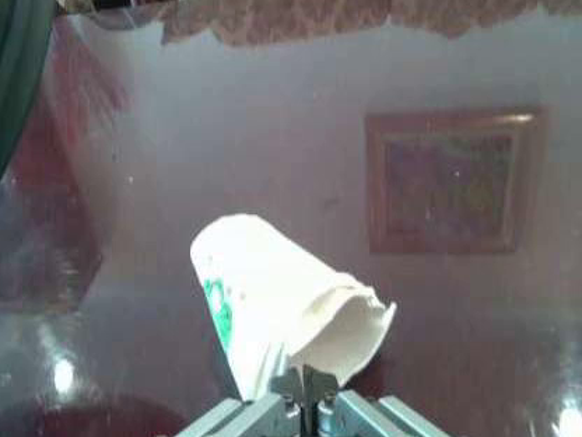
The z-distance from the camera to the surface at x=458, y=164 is 39.6 centimeters.
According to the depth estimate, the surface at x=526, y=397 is 22.9 centimeters from the camera.
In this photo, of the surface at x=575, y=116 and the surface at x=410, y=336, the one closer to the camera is the surface at x=410, y=336.
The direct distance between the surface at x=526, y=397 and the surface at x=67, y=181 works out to 42.5 centimeters.
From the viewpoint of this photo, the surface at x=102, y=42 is 73.8 centimeters away.
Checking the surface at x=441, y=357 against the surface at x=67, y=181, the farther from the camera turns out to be the surface at x=67, y=181.
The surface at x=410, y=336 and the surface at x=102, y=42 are 66.0 centimeters apart.
